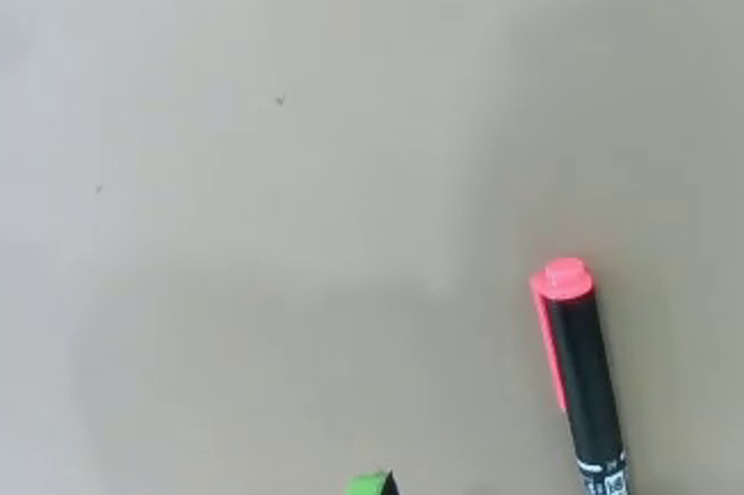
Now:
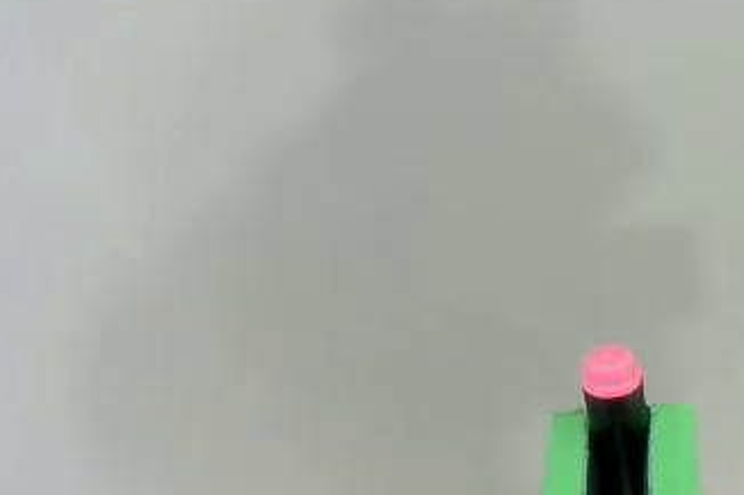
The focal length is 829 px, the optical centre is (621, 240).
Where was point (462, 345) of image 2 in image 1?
[707, 324]
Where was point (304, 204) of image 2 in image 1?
[551, 93]
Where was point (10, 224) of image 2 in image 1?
[147, 28]
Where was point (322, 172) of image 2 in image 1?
[587, 57]
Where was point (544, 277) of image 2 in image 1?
out of view
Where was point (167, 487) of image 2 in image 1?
[284, 387]
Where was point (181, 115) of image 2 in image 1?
out of view
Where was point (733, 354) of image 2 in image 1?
out of view
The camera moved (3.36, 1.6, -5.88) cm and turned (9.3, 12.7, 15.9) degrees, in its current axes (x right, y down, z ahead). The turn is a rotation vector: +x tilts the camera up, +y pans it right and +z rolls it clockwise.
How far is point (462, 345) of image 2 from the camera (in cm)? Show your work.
Same point in image 1: (707, 324)
Lens distortion: small
Corrected for the turn = (707, 324) rotated by (-9.3, -12.7, -15.9) degrees = (564, 460)
Parallax in y = 460 - 345 = 115 px
Pixels from centre = 460 - 240 = 220 px
Depth = (focal length * move down - pixels from centre * move ahead) / parallax = (829 * 1.6 - 220 * (-5.88)) / 115 = (1326.4 - (-1293.6)) / 115 = 2620 / 115 = 22.8 cm
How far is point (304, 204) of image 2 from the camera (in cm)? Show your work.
Same point in image 1: (551, 93)
Lens distortion: too large to triangulate
Depth ≈ 21.3 cm
